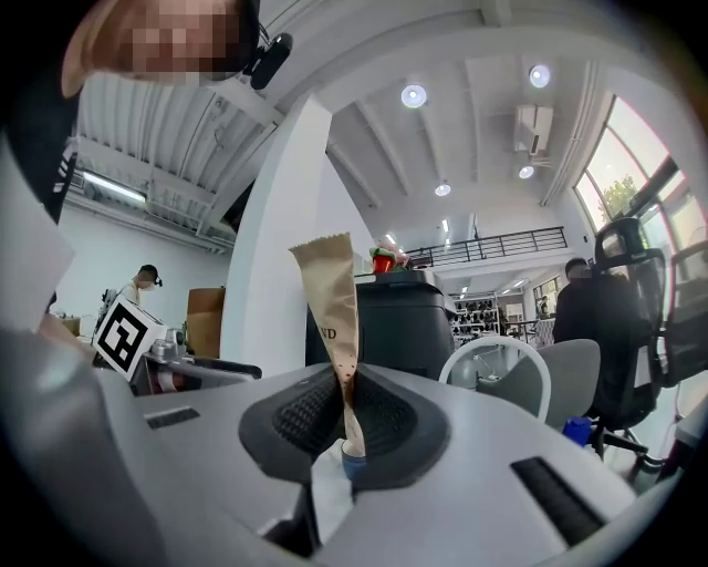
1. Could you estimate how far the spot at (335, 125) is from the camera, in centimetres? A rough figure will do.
Roughly 356 centimetres.
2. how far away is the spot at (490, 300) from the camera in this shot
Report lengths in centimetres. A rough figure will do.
Roughly 469 centimetres.
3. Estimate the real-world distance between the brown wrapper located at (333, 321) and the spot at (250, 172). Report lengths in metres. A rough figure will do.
Roughly 2.20 metres.
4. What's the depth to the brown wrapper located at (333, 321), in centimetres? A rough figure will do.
Roughly 8 centimetres.
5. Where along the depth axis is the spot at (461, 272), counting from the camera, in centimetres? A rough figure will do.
Roughly 497 centimetres.
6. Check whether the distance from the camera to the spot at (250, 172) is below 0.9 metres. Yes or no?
No.
